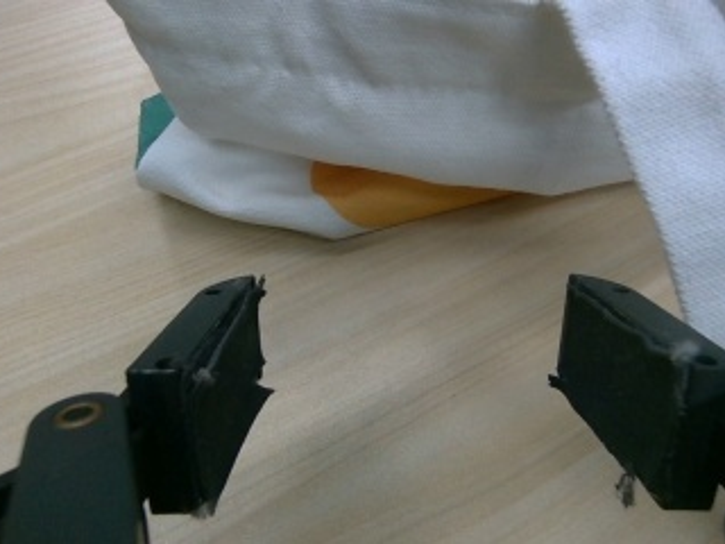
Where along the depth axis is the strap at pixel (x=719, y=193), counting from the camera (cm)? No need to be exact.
The distance from the camera to the strap at pixel (x=719, y=193) is 9 cm.
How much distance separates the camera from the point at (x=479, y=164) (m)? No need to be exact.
The point at (x=479, y=164) lies at roughly 0.14 m from the camera.
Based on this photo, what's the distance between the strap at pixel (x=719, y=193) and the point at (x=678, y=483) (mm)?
The strap at pixel (x=719, y=193) and the point at (x=678, y=483) sit about 51 mm from each other.
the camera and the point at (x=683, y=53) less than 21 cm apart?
Yes.
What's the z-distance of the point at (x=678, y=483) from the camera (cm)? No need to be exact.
Looking through the camera, the point at (x=678, y=483) is about 7 cm away.
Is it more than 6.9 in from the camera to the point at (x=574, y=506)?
No.
